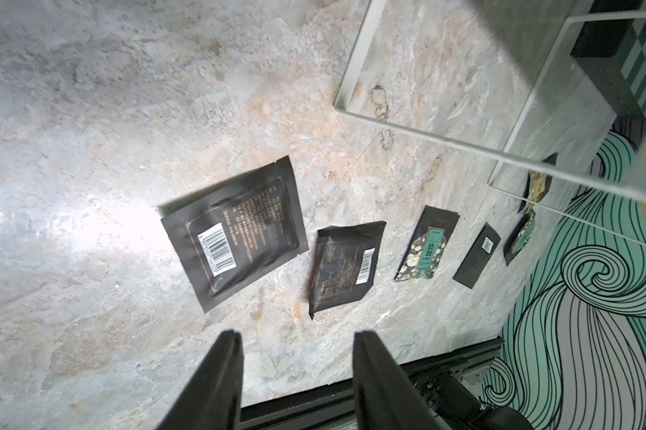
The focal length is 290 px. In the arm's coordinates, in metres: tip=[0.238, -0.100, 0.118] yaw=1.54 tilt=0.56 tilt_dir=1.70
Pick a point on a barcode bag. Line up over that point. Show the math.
Barcode bag: at (235, 234)
Going straight down, the gripper lands at: (205, 208)
Offset right in the picture ≈ 0.017 m
Offset up in the picture ≈ -0.023 m
Picture right, in the arm's axes = (cos(yaw), sin(yaw)) = (cos(1.54), sin(1.54)) = (0.031, 1.000)
Picture up, in the arm's axes = (-sin(yaw), cos(yaw)) = (-1.000, 0.031)
Move = offset right × picture right + offset up × picture up = 0.017 × (0.031, 1.000) + (-0.023) × (-1.000, 0.031) = (0.024, 0.016) m
New position = tip + move = (0.238, -0.100) + (0.024, 0.016) = (0.262, -0.084) m
Length of the move = √(0.024² + 0.016²) = 0.029 m
Lined up already (within 0.02 m)? 0.029 ≥ 0.02, so no
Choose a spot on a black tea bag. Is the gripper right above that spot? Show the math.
Black tea bag: at (438, 222)
Going straight down, the gripper lands at: (205, 208)
Offset right in the picture ≈ 0.256 m
Offset up in the picture ≈ -0.086 m
Picture right, in the arm's axes = (cos(yaw), sin(yaw)) = (cos(1.54), sin(1.54)) = (0.031, 1.000)
Picture up, in the arm's axes = (-sin(yaw), cos(yaw)) = (-1.000, 0.031)
Move = offset right × picture right + offset up × picture up = 0.256 × (0.031, 1.000) + (-0.086) × (-1.000, 0.031) = (0.094, 0.253) m
New position = tip + move = (0.238, -0.100) + (0.094, 0.253) = (0.332, 0.153) m
Length of the move = √(0.094² + 0.253²) = 0.270 m
Lined up (within 0.02 m)? 0.270 ≥ 0.02, so no
